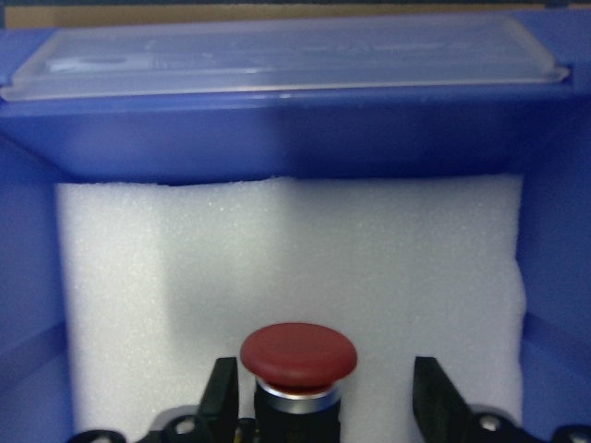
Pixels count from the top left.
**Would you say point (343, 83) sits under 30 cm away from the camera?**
Yes.

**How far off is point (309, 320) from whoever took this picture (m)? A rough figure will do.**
0.16 m.

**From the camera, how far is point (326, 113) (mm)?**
124 mm.

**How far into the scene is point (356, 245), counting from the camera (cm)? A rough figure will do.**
16 cm.

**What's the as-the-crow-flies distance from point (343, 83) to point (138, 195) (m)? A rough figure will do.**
0.09 m.

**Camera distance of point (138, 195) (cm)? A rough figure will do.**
16 cm.

